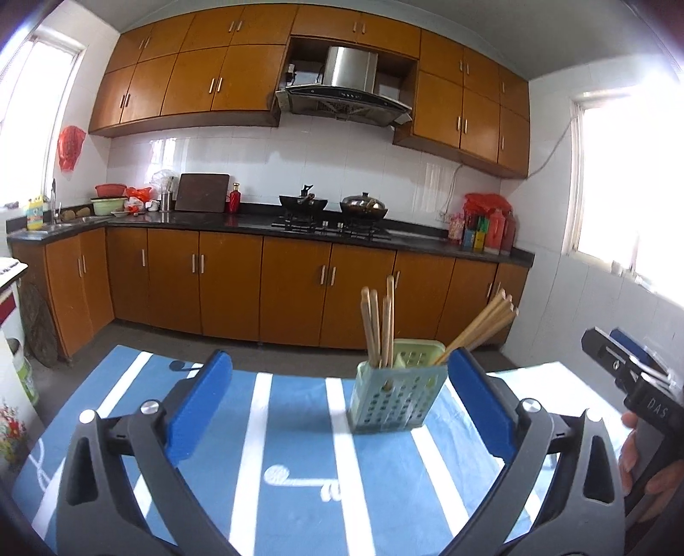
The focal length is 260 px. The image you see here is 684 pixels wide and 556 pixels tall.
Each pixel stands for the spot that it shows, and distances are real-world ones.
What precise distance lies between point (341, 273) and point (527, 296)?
4.973 feet

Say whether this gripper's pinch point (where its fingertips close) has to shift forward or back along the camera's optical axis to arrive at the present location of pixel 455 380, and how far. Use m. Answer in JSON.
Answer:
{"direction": "back", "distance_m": 0.028}

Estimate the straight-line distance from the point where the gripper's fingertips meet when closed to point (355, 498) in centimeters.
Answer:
27.9

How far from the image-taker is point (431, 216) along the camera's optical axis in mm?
2095

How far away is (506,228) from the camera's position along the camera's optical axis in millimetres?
1817

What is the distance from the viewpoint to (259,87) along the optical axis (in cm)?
129.7

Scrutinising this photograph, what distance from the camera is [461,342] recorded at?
327 mm

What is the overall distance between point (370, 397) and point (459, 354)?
0.275 m

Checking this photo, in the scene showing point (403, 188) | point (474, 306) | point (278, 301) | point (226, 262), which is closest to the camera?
point (226, 262)

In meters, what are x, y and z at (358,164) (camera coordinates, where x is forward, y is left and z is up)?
(1.902, -0.130, 0.891)

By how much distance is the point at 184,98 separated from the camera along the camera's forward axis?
1.225 m

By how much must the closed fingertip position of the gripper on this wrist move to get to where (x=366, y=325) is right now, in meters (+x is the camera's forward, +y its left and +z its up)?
(0.139, -0.026, -0.013)

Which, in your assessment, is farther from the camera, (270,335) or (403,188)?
(403,188)

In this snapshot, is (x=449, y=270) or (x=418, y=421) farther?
(x=449, y=270)

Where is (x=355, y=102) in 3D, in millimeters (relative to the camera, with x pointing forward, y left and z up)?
(1375, -86, 1105)

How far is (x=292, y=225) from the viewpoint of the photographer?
5.159 feet

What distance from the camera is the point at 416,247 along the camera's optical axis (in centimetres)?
154.9

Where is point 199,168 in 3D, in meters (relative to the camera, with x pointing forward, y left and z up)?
(1.735, 1.130, 0.882)

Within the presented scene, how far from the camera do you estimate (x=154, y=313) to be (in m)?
1.440

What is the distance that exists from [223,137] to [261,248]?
3.557 feet

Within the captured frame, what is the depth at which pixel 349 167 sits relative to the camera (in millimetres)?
1900

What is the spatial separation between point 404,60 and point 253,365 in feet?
7.699

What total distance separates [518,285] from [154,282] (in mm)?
2639

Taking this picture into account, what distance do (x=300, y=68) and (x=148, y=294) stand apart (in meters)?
2.021

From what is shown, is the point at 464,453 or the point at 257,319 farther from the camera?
the point at 257,319

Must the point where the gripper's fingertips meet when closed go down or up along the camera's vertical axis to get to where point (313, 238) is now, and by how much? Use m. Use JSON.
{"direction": "up", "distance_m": 0.260}

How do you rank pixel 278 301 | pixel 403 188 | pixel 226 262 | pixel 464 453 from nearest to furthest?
pixel 464 453, pixel 226 262, pixel 278 301, pixel 403 188
